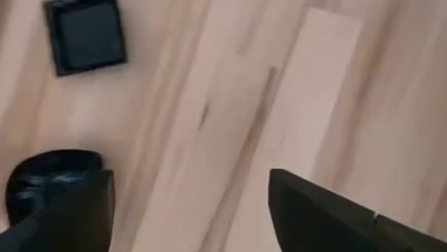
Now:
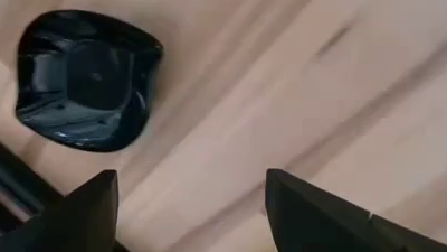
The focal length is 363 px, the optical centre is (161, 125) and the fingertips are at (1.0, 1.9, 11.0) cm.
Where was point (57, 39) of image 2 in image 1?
[33, 176]
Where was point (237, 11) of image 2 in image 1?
[142, 119]
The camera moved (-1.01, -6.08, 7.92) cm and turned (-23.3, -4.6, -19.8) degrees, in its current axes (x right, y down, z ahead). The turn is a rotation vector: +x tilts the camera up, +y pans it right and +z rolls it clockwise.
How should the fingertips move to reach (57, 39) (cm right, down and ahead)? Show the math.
Match in image 1: (33, 176)
Lens distortion: small
With the camera's turn undone = (33, 176) rotated by (23.3, 4.6, 19.8) degrees = (75, -14)
Shift in y = -14 - 39 = -53 px
Pixels from centre = -14 - 125 = -139 px
Depth = (focal length · move down - pixels from centre · move ahead) / shift = (363 · (-6.08) - (-139) · 7.92) / (-53) = (-2207.04 - (-1100.88)) / (-53) = -1106.16 / (-53) = 20.9 cm
Right of the camera = (x - centre x) · depth / focal length = (57 - 161) · 20.9 / 363 = -6.0 cm
Down from the camera = (y - centre y) · depth / focal length = (39 - 125) · 20.9 / 363 = -5.0 cm
Offset = (right, down, depth) - fingertips = (-6.0, -5.0, 20.9) - (1.0, 1.9, 11.0) = (-7.0, -6.9, 9.9) cm
Between the fingers? no
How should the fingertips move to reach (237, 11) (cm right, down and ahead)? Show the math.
Match in image 1: (142, 119)
Lens distortion: small
With the camera's turn undone = (142, 119) rotated by (23.3, 4.6, 19.8) degrees = (201, -37)
Shift in y = -37 - 11 = -48 px
Pixels from centre = -37 - 125 = -162 px
Depth = (focal length · move down - pixels from centre · move ahead) / shift = (363 · (-6.08) - (-162) · 7.92) / (-48) = (-2207.04 - (-1283.04)) / (-48) = -924 / (-48) = 19.2 cm
Right of the camera = (x - centre x) · depth / focal length = (237 - 161) · 19.2 / 363 = 4.0 cm
Down from the camera = (y - centre y) · depth / focal length = (11 - 125) · 19.2 / 363 = -6.0 cm
Offset = (right, down, depth) - fingertips = (4.0, -6.0, 19.2) - (1.0, 1.9, 11.0) = (3.0, -7.9, 8.2) cm
Between the fingers? no
